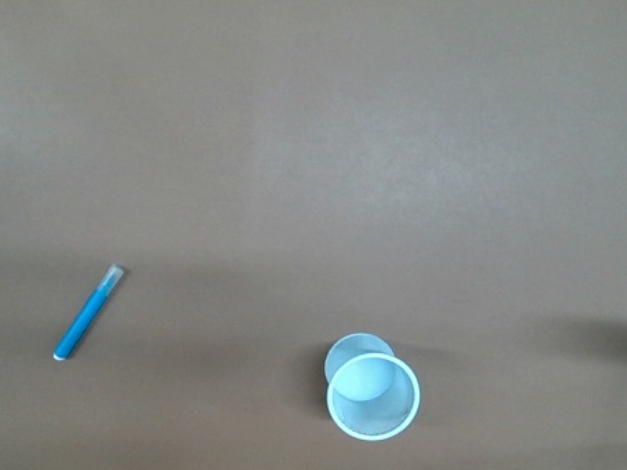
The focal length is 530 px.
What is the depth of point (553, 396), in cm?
60.7
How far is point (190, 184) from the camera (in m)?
0.59
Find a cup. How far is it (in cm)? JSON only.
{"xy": [371, 385], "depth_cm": 60.8}
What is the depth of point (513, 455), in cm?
62.1
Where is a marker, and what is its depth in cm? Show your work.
Pixel: (96, 300)
Endpoints: (57, 359), (118, 267)
Size in pixels = √((118 − 57)² + (359 − 267)²) = 110 px
Real size ≈ 12.9 cm
Depth = focal length × real size ÷ size in pixels = 530 × 12.9 ÷ 110 = 62.2 cm
